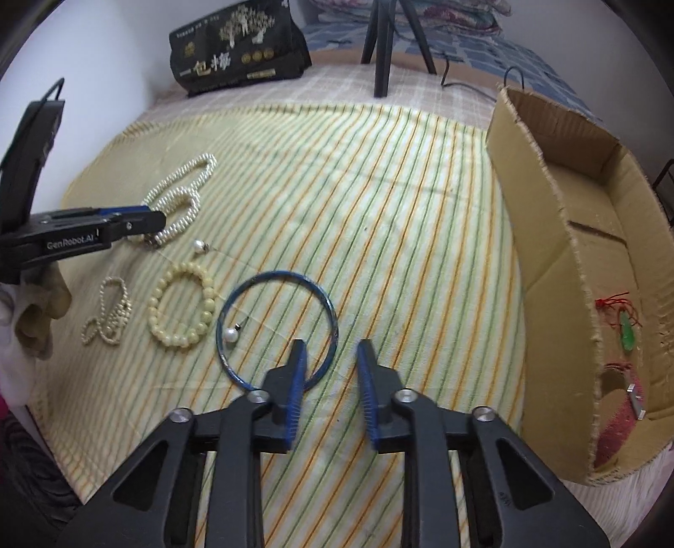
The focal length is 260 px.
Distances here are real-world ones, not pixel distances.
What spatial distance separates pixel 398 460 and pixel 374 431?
0.180ft

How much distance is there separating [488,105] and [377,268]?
0.917 feet

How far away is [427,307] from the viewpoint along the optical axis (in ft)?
0.428

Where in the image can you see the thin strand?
(107, 316)

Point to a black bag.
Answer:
[236, 50]

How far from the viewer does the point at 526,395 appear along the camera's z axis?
10.0 cm

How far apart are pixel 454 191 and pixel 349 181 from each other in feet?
0.249

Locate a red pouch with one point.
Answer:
(619, 421)

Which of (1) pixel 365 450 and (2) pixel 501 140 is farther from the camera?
(2) pixel 501 140

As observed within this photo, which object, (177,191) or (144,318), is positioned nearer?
(144,318)

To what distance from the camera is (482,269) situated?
13.5cm

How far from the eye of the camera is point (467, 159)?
0.176 metres

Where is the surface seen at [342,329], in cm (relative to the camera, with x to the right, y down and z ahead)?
(0.5, 2.5, 13.2)

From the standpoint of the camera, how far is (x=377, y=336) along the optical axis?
0.420ft

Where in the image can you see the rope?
[181,202]

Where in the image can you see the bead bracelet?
(181,312)

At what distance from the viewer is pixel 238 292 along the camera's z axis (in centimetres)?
14.7

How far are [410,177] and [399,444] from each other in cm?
16.7

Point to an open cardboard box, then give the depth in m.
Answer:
(543, 202), 0.095 m

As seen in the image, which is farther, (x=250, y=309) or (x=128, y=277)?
(x=128, y=277)

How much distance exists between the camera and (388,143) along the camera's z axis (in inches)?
7.46

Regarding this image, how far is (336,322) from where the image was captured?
0.133 m

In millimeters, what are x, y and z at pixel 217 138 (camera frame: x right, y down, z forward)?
(-124, -154, 230)
